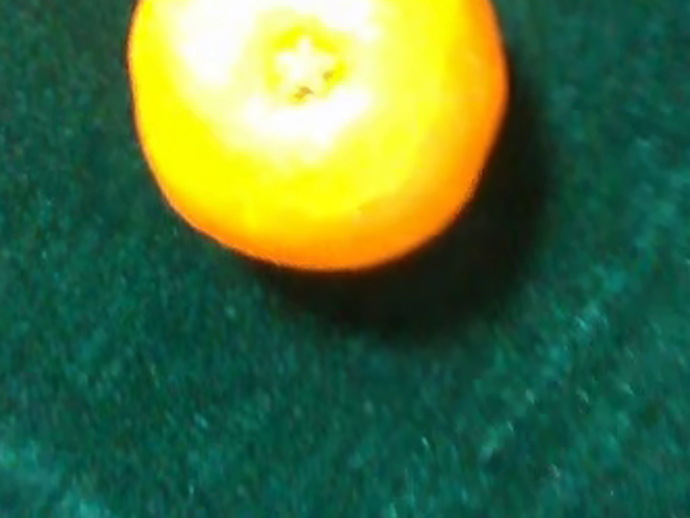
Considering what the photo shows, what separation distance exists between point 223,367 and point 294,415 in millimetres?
20

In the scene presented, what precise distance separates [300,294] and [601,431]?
73 mm

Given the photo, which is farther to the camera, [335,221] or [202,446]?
[202,446]

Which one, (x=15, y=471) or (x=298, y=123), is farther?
(x=15, y=471)

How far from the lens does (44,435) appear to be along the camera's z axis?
0.291 meters

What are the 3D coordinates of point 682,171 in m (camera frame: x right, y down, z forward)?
(0.075, -0.019, 0.277)

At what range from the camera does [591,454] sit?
0.907 ft

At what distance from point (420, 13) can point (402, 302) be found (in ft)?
0.245

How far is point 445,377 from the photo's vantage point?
28.1cm

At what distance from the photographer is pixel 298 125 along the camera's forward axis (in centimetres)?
23.1

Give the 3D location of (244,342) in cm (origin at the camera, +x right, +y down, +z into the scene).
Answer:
(-2.3, 1.9, 28.7)

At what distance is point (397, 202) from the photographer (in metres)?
0.237

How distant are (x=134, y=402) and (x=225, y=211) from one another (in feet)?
0.226

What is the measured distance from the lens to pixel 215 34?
0.234m

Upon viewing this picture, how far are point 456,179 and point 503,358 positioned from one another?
0.054 metres

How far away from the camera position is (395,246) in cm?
24.6

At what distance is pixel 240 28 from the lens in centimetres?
23.3

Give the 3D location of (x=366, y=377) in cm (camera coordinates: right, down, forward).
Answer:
(0.5, 2.7, 28.3)

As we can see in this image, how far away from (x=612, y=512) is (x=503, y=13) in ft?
0.370

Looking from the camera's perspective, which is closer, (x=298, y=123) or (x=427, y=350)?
(x=298, y=123)

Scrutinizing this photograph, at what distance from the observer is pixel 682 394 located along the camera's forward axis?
27.5cm
